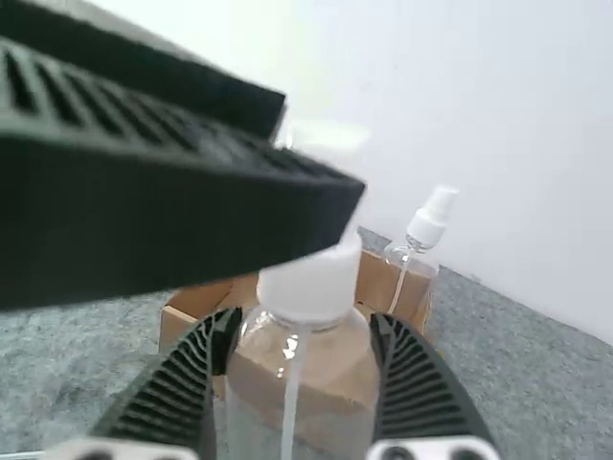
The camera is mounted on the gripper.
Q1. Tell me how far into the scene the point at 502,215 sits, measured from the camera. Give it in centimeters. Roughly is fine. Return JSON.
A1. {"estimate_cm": 45}

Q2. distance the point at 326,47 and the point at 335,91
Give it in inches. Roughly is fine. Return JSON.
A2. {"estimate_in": 2}

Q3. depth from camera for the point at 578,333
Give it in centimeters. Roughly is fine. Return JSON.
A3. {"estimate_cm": 43}

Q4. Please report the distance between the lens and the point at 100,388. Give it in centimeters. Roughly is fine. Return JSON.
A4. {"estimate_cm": 26}

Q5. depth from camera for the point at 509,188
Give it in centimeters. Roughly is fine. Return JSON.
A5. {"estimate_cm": 44}

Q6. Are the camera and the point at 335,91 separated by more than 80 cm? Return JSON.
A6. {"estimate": false}

